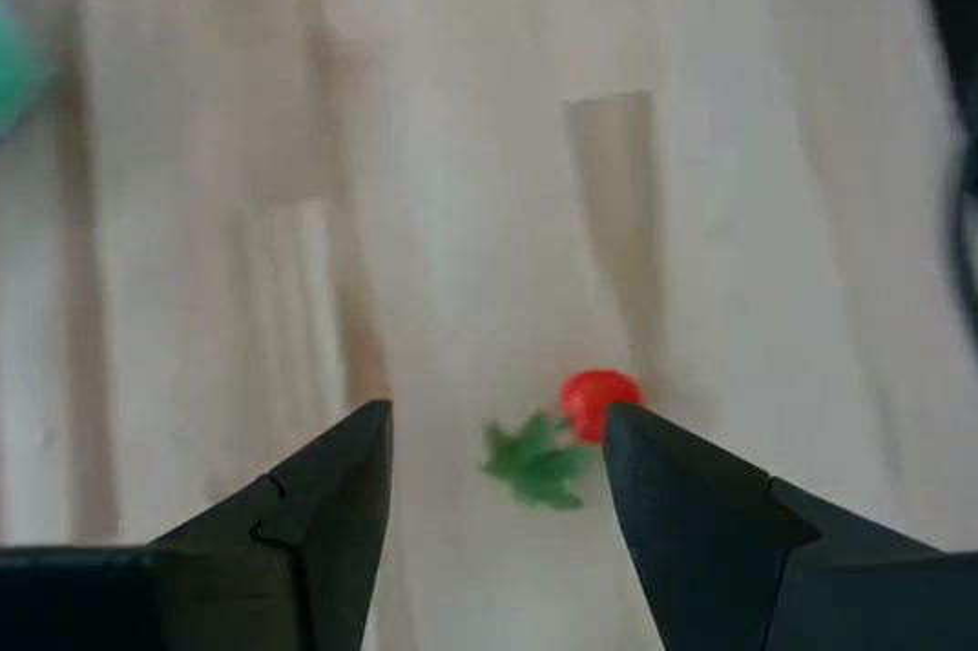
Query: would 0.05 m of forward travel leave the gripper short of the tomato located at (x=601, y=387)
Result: Yes.
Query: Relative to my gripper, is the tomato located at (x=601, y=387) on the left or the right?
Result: Pretty sure it's right.
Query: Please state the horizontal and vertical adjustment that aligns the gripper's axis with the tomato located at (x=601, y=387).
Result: Move the gripper 0.038 m to the right and 0.031 m down.
